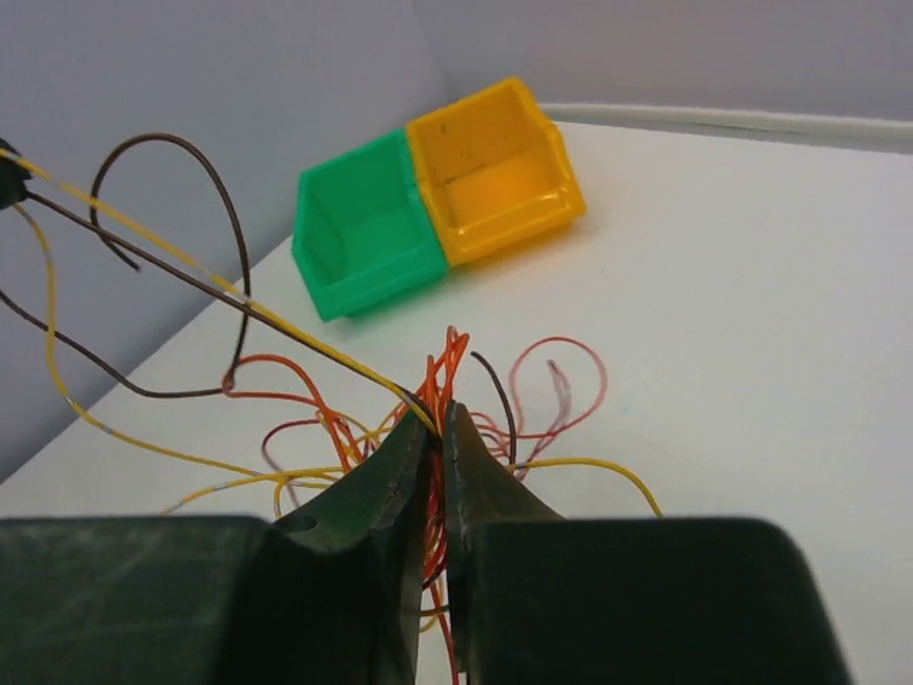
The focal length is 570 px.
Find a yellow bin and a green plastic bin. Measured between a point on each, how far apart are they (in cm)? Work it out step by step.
Yellow bin: pixel (495, 179), depth: about 57.5 cm
Green plastic bin: pixel (365, 246), depth: about 57.8 cm
Difference across the image: about 14.9 cm
Depth difference = 57.8 - 57.5 = 0.3 cm
Total distance = sqrt(difference across the image^2 + depth difference^2) = sqrt(14.9^2 + 0.3^2) = 14.9 cm
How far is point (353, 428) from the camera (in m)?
0.422
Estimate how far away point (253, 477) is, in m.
0.423
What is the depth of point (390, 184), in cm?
59.0
